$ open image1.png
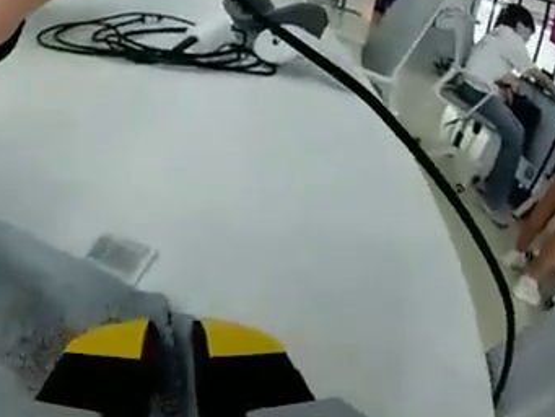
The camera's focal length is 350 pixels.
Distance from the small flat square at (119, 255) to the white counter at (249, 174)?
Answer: About 10.2 centimeters
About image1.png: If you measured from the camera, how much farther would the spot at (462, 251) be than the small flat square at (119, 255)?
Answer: About 162.8 centimeters
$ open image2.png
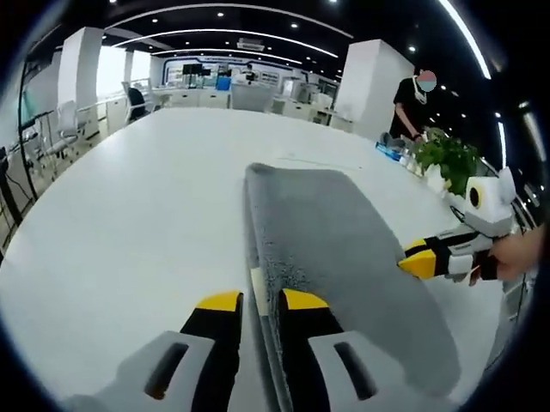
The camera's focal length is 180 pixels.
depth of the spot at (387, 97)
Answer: About 226.6 centimeters
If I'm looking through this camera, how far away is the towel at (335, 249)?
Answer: About 16.0 centimeters
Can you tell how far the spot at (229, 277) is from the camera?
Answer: About 13.3 centimeters
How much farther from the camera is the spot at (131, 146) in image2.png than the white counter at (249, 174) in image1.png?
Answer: 6.8 centimeters
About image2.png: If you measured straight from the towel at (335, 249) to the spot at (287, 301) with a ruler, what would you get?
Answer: About 8.8 centimeters
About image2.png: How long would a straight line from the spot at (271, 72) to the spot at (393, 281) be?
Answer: About 682.9 centimeters
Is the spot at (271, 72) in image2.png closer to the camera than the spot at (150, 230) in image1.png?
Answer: No
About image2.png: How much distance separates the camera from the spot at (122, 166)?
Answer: About 22.4 centimeters
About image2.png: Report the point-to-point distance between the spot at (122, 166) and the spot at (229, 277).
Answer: About 26.4 centimeters
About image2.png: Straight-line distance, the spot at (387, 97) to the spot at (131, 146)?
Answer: About 360.2 centimeters
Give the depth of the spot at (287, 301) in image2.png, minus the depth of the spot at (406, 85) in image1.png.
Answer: -362.7 centimeters
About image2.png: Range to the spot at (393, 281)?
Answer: About 14.0 centimeters
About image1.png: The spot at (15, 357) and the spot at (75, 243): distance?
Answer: About 6.3 centimeters
